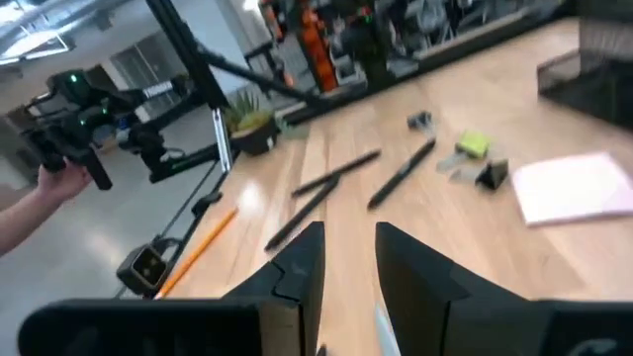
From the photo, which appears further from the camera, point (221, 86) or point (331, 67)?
point (331, 67)

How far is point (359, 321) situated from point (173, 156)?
2.448ft

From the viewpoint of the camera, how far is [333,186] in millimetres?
442

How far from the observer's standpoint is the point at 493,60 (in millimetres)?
589

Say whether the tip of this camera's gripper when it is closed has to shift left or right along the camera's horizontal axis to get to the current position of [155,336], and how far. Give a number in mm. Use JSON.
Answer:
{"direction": "left", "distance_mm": 29}

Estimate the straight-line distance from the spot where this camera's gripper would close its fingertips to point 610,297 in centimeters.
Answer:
19.8

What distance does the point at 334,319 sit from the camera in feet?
0.868

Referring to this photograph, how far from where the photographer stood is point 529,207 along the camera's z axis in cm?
27.1

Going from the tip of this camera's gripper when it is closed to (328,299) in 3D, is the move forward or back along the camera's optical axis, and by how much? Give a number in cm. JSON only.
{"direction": "forward", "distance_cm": 17.7}

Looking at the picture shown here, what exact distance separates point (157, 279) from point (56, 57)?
231.59 inches

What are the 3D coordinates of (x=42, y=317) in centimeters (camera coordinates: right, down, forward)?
(-3.1, 1.5, 3.5)

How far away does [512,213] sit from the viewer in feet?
0.916

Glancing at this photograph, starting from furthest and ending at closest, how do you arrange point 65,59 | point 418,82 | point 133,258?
point 65,59 > point 418,82 > point 133,258

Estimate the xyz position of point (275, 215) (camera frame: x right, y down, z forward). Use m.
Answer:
(-0.060, 0.049, 0.449)

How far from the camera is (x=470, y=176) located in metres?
0.343

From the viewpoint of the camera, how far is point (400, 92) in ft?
2.140

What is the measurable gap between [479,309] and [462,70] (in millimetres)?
656

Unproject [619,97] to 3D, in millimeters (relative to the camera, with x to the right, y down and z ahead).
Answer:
(288, -79, 303)

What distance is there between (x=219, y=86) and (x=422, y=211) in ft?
1.842

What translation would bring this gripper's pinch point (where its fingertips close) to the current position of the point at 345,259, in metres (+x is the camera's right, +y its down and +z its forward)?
(0.017, 0.061, 0.209)

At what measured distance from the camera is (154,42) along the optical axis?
4756 millimetres

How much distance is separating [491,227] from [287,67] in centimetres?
273.0

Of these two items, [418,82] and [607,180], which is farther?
[418,82]

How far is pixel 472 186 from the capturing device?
0.331m

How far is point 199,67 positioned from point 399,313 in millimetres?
726

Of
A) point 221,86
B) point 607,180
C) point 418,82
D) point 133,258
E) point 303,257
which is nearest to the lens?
point 303,257
